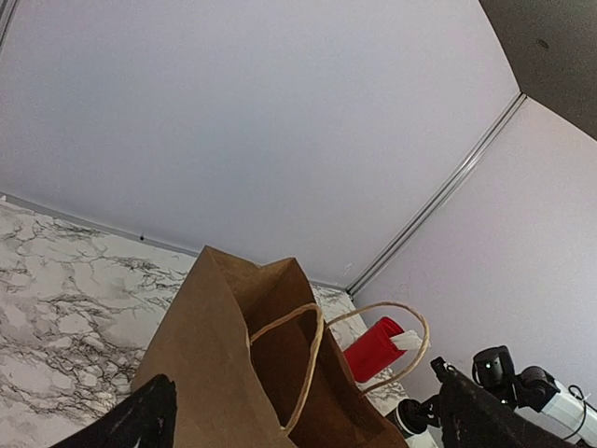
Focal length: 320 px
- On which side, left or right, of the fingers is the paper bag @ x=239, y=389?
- left
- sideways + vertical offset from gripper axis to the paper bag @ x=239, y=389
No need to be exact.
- left by 5 centimetres, then down by 12 centimetres
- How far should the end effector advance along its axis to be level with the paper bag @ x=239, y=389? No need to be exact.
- ~9 centimetres
